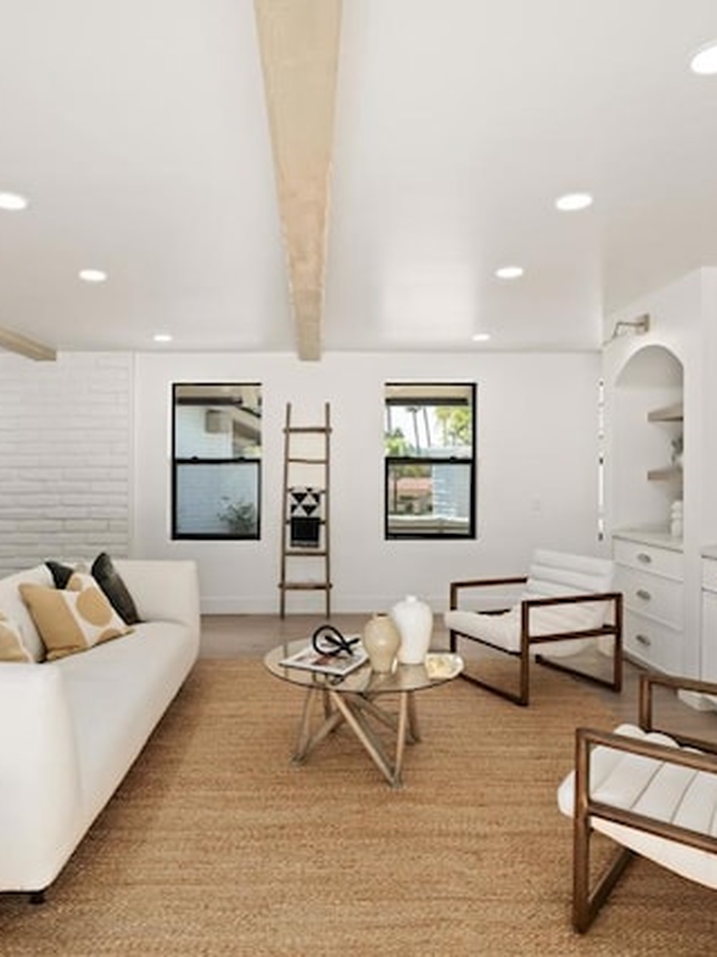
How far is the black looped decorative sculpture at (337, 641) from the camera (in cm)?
320.7
